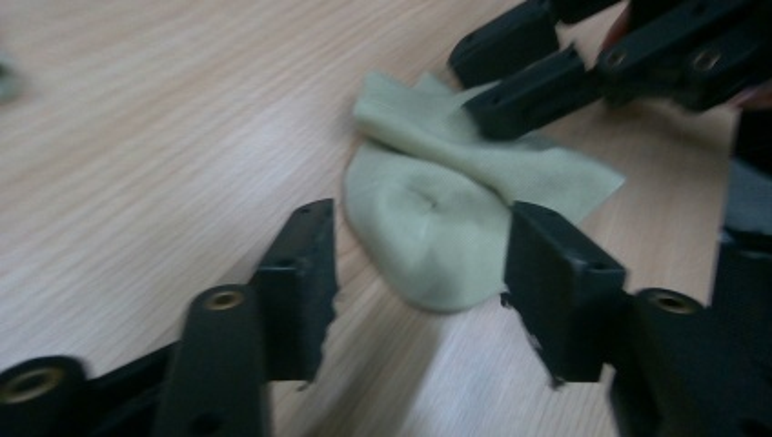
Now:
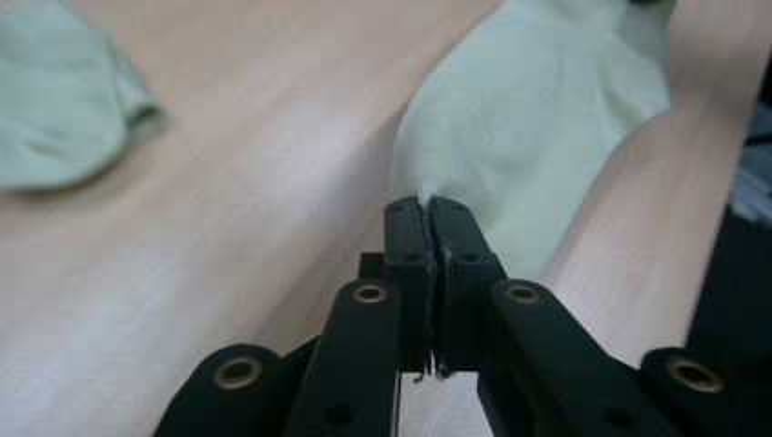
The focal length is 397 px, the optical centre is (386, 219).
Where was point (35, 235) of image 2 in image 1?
out of view
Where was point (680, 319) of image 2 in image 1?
hidden
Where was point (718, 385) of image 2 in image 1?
on the gripper
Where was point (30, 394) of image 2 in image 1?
out of view
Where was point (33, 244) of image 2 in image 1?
out of view
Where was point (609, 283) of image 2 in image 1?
hidden
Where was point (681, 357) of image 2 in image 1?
on the gripper
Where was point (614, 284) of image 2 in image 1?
hidden
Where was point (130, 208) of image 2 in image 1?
out of view
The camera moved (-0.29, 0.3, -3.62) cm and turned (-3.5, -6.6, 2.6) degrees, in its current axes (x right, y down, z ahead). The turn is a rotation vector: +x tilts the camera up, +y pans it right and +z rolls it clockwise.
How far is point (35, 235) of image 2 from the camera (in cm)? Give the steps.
In image 1: out of view, so can't triangulate
Depth ≈ 13.6 cm
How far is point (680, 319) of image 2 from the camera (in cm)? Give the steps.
In image 1: hidden, so can't triangulate
Depth ≈ 16.0 cm
